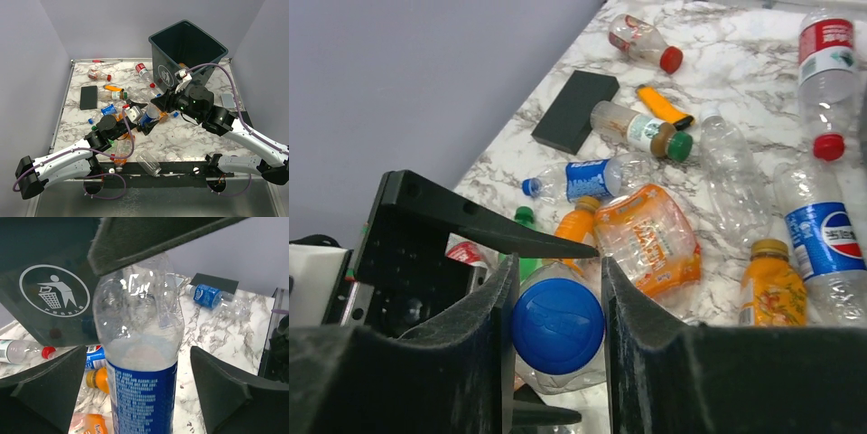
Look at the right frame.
[request] Tell me how far into the scene the green-capped bottle at (641, 131) sits, measured from the camera. (in cm) Roughly is fine.
[reply] Approximately 53 centimeters.
[request] distance camera the crushed orange-labelled bottle at (646, 240)
(in cm) Roughly is fine.
[reply] Depth: 46 centimeters.
[request] The surface at (691, 50) and the surface at (501, 326): which one is nearer to the camera?
[reply] The surface at (501, 326) is closer to the camera.
